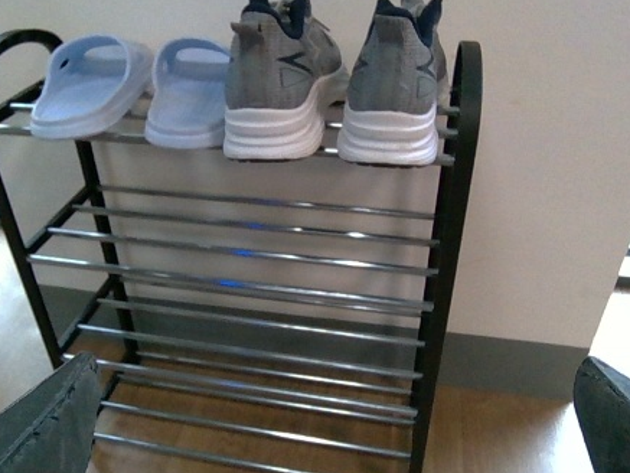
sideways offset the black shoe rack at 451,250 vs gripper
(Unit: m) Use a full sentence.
The lateral move that lines the hand up with the black shoe rack at 451,250 is 0.136 meters right.
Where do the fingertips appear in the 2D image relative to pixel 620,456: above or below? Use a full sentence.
In the 2D image, the fingertips are above pixel 620,456.
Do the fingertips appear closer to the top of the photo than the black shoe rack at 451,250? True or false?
False.
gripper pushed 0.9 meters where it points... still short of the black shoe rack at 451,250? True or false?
False.
